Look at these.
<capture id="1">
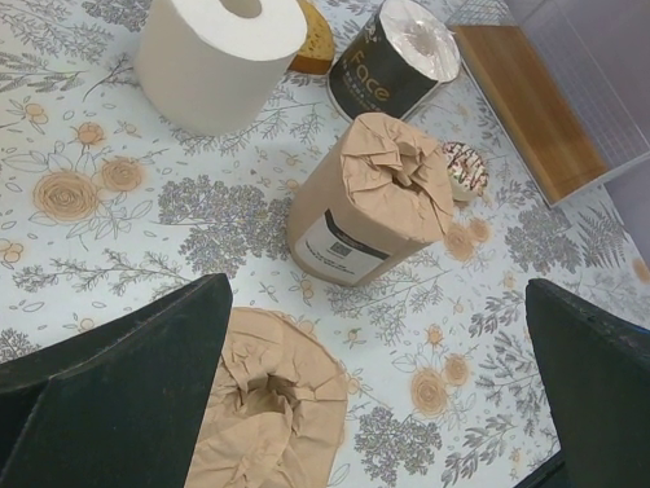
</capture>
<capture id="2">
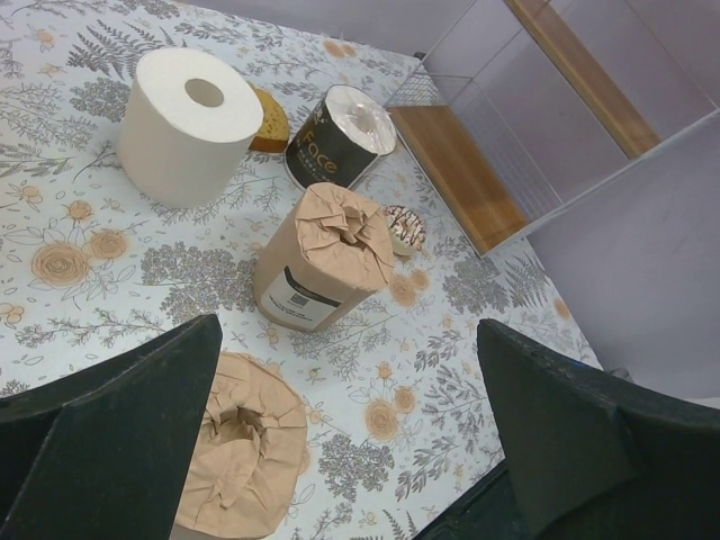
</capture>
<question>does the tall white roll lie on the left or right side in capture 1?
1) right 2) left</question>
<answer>2</answer>
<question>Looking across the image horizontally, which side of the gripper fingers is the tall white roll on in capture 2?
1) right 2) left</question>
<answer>2</answer>
